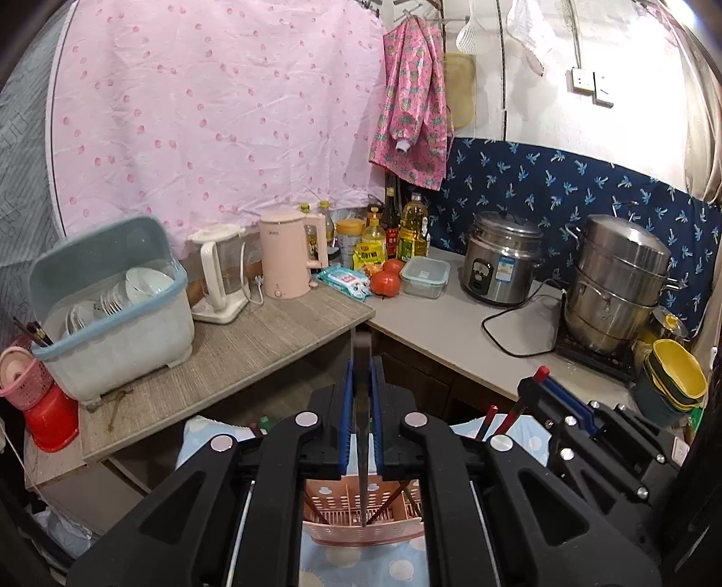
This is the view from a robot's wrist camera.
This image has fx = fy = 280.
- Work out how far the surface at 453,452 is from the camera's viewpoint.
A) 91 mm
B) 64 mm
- B)
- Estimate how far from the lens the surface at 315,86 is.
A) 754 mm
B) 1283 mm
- A)
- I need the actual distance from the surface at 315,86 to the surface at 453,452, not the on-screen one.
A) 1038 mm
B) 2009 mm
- A)
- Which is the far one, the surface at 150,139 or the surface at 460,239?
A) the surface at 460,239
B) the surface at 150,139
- A)
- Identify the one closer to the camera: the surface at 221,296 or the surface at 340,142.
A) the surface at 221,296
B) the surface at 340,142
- A)
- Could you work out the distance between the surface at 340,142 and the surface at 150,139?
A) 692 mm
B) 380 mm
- A)
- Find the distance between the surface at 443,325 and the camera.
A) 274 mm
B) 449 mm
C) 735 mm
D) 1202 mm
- C)
